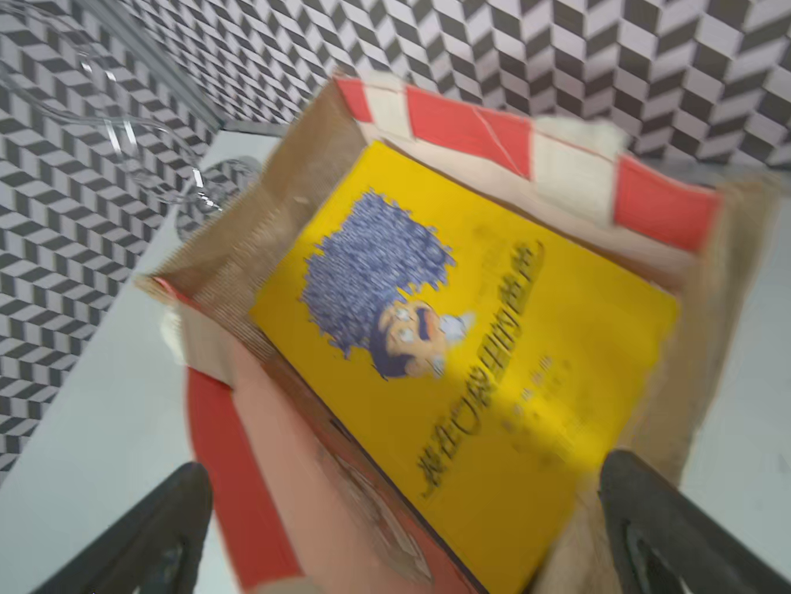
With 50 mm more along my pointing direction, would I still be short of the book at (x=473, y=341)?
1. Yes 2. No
1. Yes
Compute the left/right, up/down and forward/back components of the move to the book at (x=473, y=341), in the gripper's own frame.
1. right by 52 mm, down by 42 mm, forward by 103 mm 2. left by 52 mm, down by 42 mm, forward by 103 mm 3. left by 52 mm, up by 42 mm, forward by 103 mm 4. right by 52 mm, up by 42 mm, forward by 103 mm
1. right by 52 mm, down by 42 mm, forward by 103 mm
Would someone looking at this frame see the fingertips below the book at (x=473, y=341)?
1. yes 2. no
1. yes
